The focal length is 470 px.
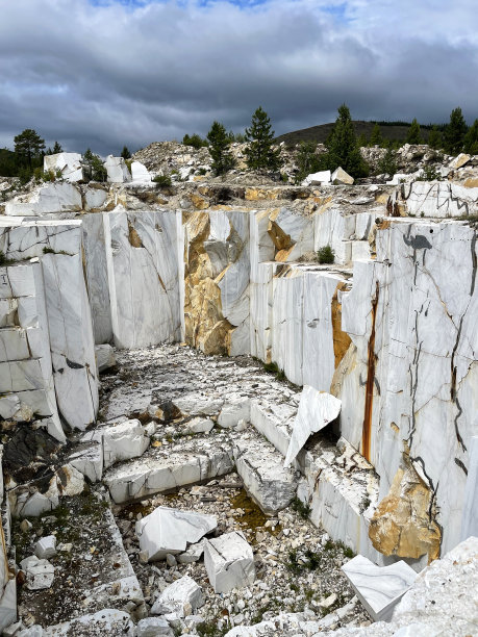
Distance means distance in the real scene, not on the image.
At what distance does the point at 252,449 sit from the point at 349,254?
11.8 ft

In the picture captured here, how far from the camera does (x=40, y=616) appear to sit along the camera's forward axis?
4355 mm

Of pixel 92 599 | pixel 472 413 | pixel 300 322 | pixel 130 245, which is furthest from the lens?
pixel 130 245

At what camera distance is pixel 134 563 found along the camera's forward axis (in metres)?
5.46

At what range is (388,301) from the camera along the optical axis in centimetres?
512

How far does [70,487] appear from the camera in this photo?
19.4 ft

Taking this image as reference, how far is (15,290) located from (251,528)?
14.0 ft

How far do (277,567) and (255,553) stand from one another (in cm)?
34

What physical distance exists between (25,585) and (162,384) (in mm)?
4152

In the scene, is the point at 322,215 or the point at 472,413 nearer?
the point at 472,413

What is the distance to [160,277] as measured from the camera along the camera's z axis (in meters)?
10.7

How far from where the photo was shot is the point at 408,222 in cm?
489

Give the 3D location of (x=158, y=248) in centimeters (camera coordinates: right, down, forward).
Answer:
(-182, -159, 1059)

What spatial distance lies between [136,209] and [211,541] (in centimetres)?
790

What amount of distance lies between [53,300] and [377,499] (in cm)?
487

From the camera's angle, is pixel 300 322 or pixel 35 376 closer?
pixel 35 376

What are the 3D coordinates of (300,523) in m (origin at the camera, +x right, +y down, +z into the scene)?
(0.78, 2.61, 5.97)

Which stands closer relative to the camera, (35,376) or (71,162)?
(35,376)

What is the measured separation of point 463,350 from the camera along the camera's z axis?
3.80m

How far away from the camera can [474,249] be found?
3.68 meters

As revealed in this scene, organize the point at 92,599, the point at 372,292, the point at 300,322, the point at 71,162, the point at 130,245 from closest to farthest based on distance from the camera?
1. the point at 92,599
2. the point at 372,292
3. the point at 300,322
4. the point at 130,245
5. the point at 71,162

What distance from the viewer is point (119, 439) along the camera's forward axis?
669 cm

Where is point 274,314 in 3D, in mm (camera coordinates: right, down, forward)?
(660, -68, 8719)
